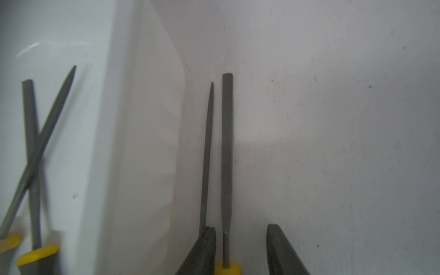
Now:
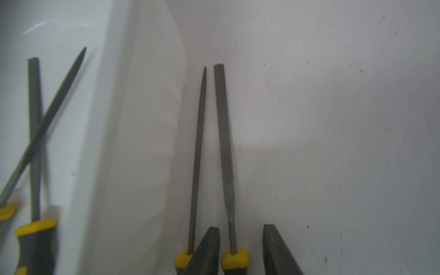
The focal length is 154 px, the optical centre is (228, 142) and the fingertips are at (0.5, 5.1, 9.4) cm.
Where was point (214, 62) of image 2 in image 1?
[222, 72]
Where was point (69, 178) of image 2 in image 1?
[70, 201]
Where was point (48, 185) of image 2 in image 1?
[48, 209]
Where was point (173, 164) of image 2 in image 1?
[178, 179]
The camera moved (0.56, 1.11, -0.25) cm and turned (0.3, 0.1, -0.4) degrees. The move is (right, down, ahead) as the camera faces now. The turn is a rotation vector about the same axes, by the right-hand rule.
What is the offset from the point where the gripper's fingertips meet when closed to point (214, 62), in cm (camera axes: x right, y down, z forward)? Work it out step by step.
Match in image 1: (222, 72)
Lens distortion: small, but non-square pixels can throw off triangulation
Depth by eye ≈ 11.3 cm
Right of the camera ≈ -1.0 cm
Down from the camera ≈ -5.5 cm
From the fingertips = (right, down, depth) - fingertips = (-1.0, -5.5, 11.3) - (0.5, 5.1, 9.4) = (-1.5, -10.6, 1.9) cm
Would closing now pinch that exact spot? no
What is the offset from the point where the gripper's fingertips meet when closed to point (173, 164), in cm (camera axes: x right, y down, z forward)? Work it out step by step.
Match in image 1: (178, 179)
Lens distortion: small
With the camera's turn undone = (178, 179) rotated by (-0.3, -0.1, 0.4) degrees = (177, 180)
Shift in y = 180 - 164 = 16 px
Pixels from centre = 180 - 142 = 38 px
Depth = (focal length · move down - pixels from centre · move ahead) / shift = (154 · 1.11 - 38 · (-0.25)) / 16 = (170.94 - (-9.5)) / 16 = 180.44 / 16 = 11.3 cm
Right of the camera = (x - centre x) · depth / focal length = (173 - 228) · 11.3 / 154 = -4.0 cm
Down from the camera = (y - centre y) · depth / focal length = (164 - 142) · 11.3 / 154 = 1.6 cm
From the fingertips = (right, down, depth) - fingertips = (-4.0, 1.6, 11.3) - (0.5, 5.1, 9.4) = (-4.5, -3.5, 1.9) cm
Would closing now pinch that exact spot? no
